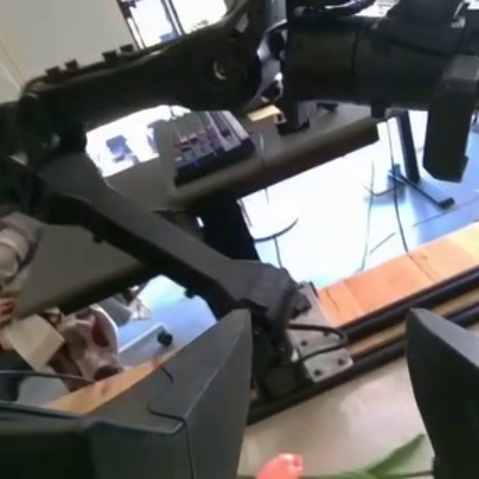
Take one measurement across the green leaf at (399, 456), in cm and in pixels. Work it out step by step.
Physical span ≈ 5.6 cm
Opposite edges: (372, 474), (421, 443)
Apparent span = sqrt((421 - 372)^2 + (474 - 443)^2) = 58 px
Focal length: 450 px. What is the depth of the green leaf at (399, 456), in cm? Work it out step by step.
Depth = focal length * physical span / apparent span = 450 * 5.6 / 58 = 43.4 cm
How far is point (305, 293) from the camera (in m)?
0.65
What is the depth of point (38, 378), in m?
1.28
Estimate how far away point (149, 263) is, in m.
0.46
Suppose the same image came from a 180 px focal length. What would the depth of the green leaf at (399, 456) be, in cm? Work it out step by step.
Depth = focal length * physical span / apparent span = 180 * 5.6 / 58 = 17.4 cm
